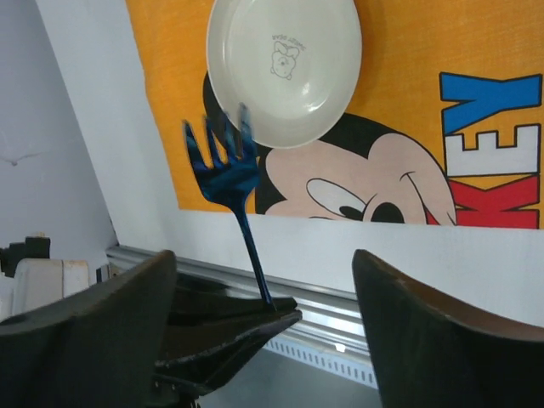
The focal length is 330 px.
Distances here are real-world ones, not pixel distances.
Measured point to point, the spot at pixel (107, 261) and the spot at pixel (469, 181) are 82.4 cm apart.
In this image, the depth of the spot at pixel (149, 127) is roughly 56.5 cm.
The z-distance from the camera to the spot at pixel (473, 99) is 29.2 cm.
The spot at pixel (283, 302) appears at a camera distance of 23.2 cm.
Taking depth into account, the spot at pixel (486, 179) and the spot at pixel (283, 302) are 22.7 cm apart.
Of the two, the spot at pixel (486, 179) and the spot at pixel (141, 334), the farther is the spot at pixel (486, 179).
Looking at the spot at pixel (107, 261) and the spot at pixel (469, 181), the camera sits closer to the spot at pixel (469, 181).
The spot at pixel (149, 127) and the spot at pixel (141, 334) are 52.3 cm apart.
